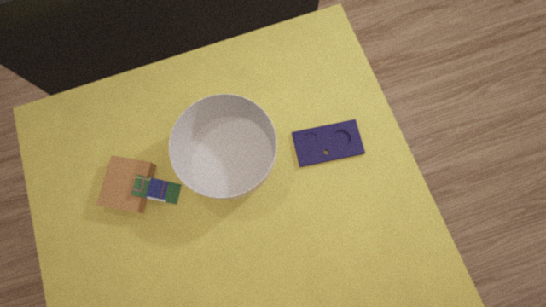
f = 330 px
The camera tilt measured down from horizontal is 76 deg.
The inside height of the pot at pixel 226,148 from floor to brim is 116 mm.
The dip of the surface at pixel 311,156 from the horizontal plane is 0 deg.
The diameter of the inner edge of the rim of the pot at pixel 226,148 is 232 mm.
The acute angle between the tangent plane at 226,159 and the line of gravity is 90 deg.
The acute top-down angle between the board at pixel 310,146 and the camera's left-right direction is 12 deg.
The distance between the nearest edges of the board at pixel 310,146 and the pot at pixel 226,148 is 53 mm.
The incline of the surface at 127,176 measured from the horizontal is 0 deg.
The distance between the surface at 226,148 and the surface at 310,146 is 210 mm.
